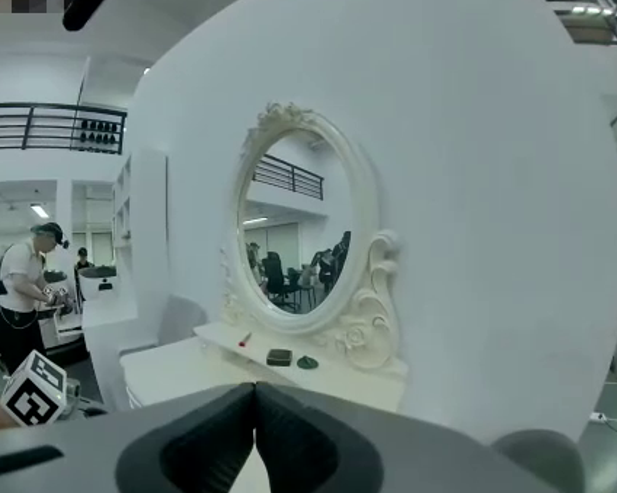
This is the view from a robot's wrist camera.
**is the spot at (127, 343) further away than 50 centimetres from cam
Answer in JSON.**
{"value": true}

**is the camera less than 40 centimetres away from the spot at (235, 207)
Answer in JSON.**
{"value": false}

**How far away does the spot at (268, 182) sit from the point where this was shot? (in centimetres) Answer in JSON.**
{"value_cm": 72.3}

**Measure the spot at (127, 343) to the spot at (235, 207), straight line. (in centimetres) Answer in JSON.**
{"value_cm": 113.9}

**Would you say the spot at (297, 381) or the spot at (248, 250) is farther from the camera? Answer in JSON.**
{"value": "spot at (248, 250)"}

